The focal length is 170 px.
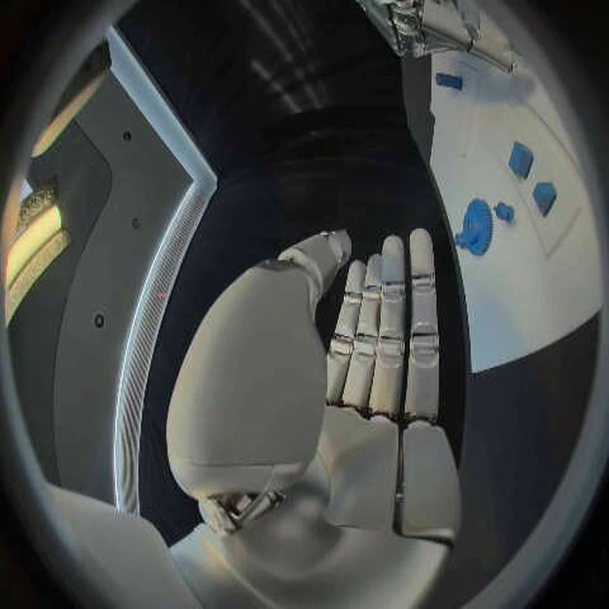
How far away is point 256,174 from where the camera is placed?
120.4 cm

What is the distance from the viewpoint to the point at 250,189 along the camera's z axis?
115.9 centimetres

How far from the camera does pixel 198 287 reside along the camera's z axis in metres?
1.062

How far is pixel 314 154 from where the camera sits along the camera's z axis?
1.011 m

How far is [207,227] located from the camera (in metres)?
1.257

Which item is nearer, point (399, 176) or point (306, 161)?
point (399, 176)

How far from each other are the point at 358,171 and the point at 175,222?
1486 millimetres

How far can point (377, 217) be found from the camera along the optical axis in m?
0.705

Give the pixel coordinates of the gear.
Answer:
[475, 225]

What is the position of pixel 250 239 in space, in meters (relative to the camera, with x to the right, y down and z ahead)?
(-0.334, -0.316, 0.972)

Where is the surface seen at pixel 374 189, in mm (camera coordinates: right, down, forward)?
(351, -467, 752)

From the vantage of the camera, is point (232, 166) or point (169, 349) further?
point (232, 166)

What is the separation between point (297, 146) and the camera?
1124mm

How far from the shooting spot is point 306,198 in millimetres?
901

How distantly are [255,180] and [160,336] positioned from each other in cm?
128.4

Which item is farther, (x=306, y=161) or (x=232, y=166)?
(x=232, y=166)

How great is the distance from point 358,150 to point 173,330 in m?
1.637

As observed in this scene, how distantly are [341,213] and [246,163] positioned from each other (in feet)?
3.844
